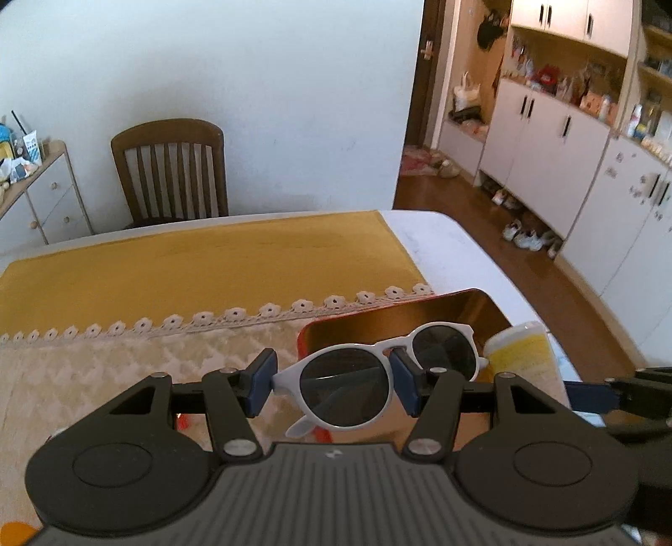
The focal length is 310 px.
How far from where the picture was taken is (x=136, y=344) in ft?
0.89

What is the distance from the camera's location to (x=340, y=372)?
134mm

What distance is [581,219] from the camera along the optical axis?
4.580 ft

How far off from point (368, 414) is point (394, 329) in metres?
0.15

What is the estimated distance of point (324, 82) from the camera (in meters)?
0.90

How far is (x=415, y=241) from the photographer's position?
0.43m

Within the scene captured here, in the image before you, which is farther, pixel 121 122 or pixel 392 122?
pixel 392 122

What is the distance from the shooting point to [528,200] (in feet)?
5.92

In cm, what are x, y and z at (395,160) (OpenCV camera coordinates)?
(25.5, -48.4, 118.7)

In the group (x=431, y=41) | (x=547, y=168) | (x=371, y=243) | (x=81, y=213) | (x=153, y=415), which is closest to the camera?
(x=153, y=415)

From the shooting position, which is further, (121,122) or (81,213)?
(81,213)

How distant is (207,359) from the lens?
0.27m

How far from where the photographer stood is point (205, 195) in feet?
3.04

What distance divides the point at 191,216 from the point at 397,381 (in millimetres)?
1055

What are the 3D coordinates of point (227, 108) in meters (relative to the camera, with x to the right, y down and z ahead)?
(-0.344, -0.561, 0.875)

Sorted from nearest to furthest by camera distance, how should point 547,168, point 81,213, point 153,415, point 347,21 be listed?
point 153,415
point 347,21
point 81,213
point 547,168

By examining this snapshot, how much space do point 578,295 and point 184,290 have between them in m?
2.01

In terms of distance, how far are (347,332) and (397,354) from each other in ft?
0.39

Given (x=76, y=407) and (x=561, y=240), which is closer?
(x=76, y=407)

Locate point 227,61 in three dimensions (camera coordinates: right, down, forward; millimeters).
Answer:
(-327, -681, 764)

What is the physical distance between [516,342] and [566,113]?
6.651 feet

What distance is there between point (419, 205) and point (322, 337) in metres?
1.98

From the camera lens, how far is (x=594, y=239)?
1.32 m
